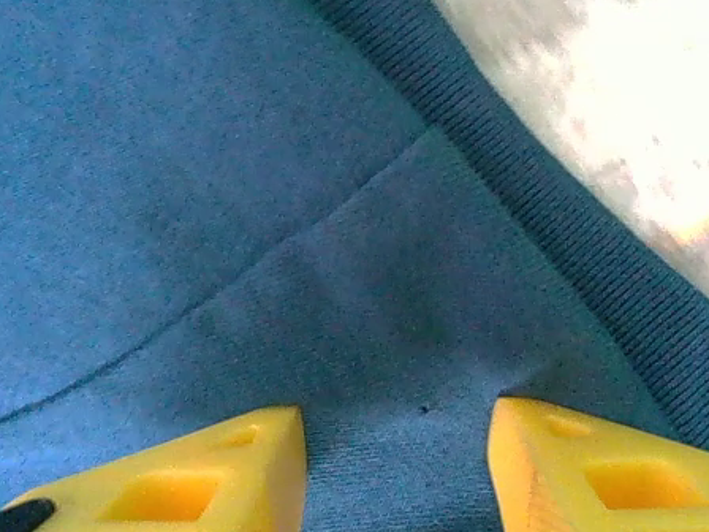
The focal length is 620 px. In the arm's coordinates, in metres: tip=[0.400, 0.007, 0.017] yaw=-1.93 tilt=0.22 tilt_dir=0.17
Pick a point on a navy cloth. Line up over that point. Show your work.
Navy cloth: at (208, 176)
Where the gripper would land: (401, 431)
Offset right in the picture: about -0.026 m
Offset up in the picture: about 0.040 m
Picture right, in the arm's axes = (cos(yaw), sin(yaw)) = (cos(-1.93), sin(-1.93)) = (-0.352, -0.936)
Picture up, in the arm's axes = (-sin(yaw), cos(yaw)) = (0.936, -0.352)
Move = offset right * picture right + offset up * picture up = -0.026 * (-0.352, -0.936) + 0.040 * (0.936, -0.352) = (0.047, 0.010) m
Target = tip + move = (0.400, 0.007) + (0.047, 0.010) = (0.447, 0.017) m
Distance to move = sqrt(0.047^2 + 0.010^2) = 0.048 m
Lined up before the move (within 0.02 m)? 0.048 >= 0.02, so no
